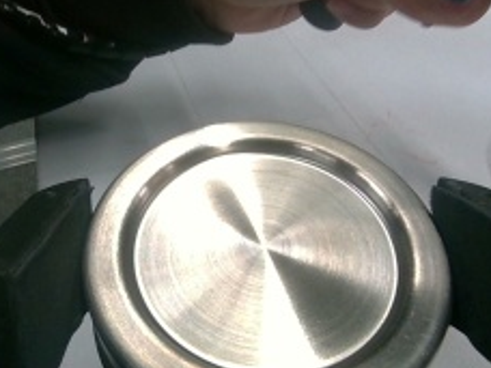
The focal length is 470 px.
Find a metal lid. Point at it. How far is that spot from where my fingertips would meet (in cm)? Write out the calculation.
Where the fingertips would meet: at (255, 207), depth ≈ 11.2 cm
Metal lid: at (268, 270), depth ≈ 7.8 cm
Ahead = object depth − fingertip depth = 7.8 − 11.2 = -3.4 cm
Right of the fingertips ≈ -0.1 cm
Down from the fingertips ≈ 0.8 cm
Distance = √(ahead² + right² + down²) = √((-3.4)² + (-0.1)² + 0.8²) = 3.5 cm
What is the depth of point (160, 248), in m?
0.082
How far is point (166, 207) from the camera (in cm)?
8.7
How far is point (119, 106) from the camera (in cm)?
32.2
